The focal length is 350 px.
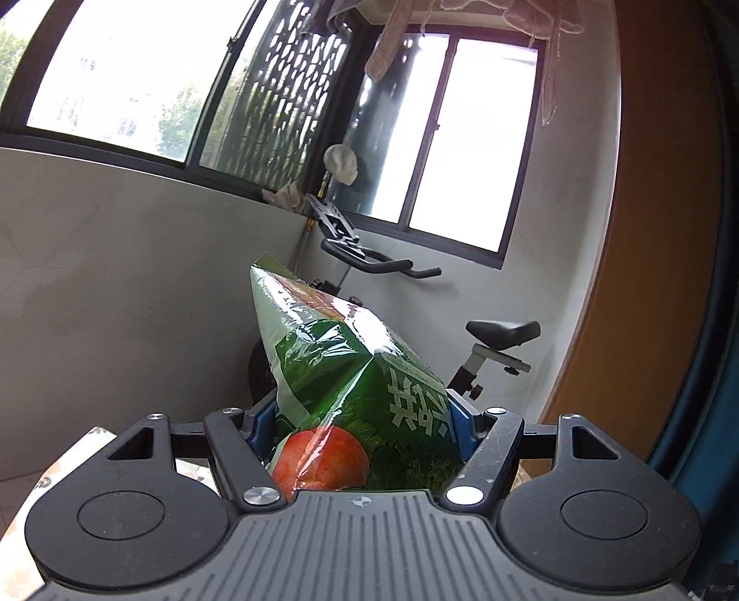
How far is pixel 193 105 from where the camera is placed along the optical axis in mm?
1007

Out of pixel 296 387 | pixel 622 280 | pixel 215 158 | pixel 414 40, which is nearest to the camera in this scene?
pixel 296 387

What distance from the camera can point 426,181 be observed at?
59.71 inches

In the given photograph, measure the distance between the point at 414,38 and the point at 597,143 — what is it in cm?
120.1

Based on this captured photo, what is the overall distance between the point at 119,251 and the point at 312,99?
132.5cm

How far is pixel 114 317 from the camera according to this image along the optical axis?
2.877 ft

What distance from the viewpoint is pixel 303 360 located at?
0.109 meters

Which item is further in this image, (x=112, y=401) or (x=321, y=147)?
(x=321, y=147)

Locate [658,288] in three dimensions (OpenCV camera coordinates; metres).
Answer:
(0.626, -0.049, 0.540)

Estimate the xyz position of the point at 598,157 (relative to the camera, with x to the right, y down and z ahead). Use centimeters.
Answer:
(91.3, -60.0, 102.9)

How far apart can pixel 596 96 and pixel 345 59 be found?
136.0cm

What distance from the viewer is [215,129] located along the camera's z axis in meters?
1.173

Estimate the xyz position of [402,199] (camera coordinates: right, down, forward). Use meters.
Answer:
(0.173, -0.526, 1.568)

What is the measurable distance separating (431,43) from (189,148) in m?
1.399

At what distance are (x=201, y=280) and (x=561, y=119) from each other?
1578mm

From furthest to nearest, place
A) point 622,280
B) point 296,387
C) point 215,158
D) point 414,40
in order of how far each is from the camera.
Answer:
point 414,40 → point 215,158 → point 622,280 → point 296,387

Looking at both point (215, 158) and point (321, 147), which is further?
point (321, 147)

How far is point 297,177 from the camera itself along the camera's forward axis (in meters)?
1.646

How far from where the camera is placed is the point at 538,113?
116.8 cm

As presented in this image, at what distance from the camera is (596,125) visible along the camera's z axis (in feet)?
3.370

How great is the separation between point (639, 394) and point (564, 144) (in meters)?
1.040

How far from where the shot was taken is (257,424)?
100 millimetres

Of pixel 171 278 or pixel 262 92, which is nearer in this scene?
pixel 171 278
